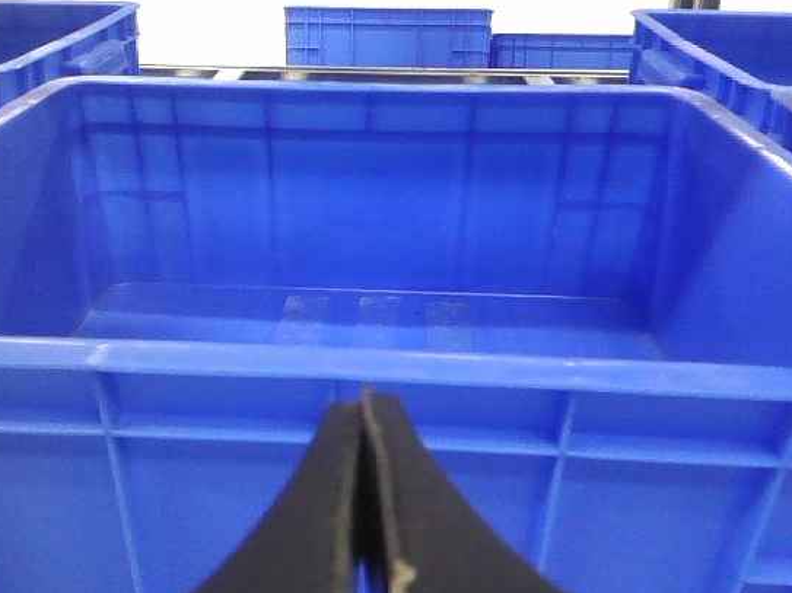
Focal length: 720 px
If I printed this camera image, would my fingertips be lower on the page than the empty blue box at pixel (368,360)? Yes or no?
yes
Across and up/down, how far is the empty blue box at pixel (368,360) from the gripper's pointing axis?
0.1 inches right, then 1.3 inches down
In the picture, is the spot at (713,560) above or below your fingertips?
below
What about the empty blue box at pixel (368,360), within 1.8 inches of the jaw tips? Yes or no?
no
